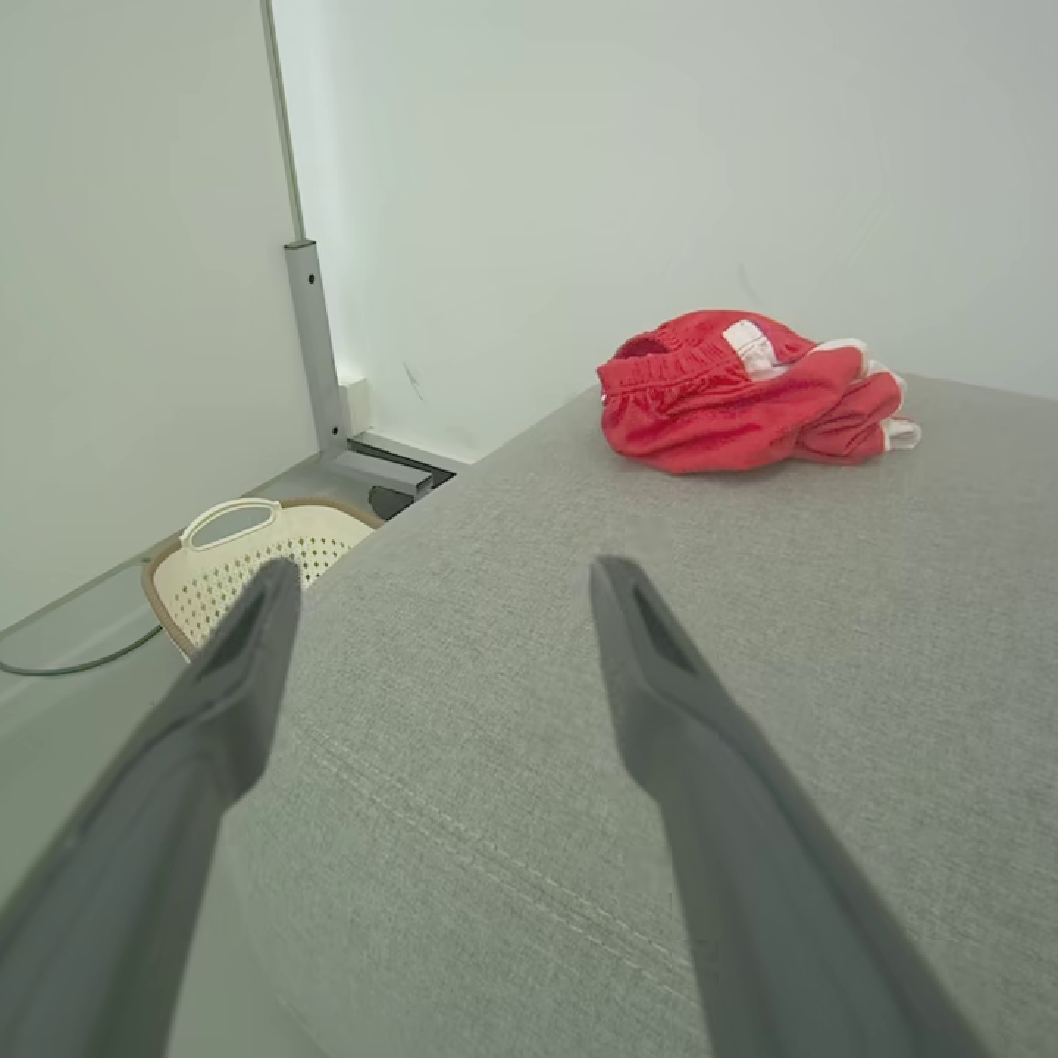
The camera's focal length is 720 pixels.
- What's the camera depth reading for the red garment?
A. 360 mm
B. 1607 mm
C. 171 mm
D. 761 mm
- A
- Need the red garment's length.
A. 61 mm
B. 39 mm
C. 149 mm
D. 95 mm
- C
